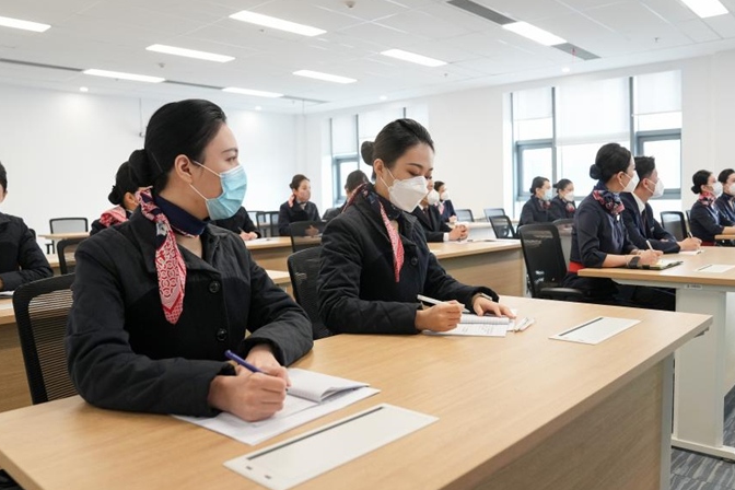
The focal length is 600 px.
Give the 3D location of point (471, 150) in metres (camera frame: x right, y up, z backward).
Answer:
(1.88, 1.70, -10.70)

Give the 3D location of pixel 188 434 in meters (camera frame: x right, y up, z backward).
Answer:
(-0.29, -0.31, -0.98)

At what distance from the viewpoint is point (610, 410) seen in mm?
1561

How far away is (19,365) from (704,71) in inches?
353

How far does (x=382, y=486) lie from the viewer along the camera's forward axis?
0.78 meters

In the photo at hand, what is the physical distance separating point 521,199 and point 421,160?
29.5 feet

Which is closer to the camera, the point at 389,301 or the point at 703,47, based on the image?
the point at 389,301

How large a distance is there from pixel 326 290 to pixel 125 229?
2.15ft

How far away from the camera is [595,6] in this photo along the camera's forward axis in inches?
233

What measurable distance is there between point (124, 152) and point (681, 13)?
8816mm

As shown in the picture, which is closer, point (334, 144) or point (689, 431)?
point (689, 431)

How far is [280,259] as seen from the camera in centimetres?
539

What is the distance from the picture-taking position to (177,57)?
7.68 meters

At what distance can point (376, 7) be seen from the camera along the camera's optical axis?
579 centimetres

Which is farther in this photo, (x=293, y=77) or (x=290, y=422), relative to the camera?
(x=293, y=77)

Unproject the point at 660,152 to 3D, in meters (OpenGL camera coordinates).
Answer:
(4.44, 1.40, -8.97)

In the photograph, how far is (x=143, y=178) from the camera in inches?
53.1

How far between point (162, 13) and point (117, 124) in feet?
16.9

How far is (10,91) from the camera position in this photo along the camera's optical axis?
361 inches

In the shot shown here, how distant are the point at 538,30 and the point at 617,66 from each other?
9.06ft

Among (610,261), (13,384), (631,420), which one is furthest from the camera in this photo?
(610,261)

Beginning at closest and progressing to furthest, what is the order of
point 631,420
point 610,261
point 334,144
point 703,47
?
point 631,420 < point 610,261 < point 703,47 < point 334,144

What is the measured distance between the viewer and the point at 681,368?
2.71 m
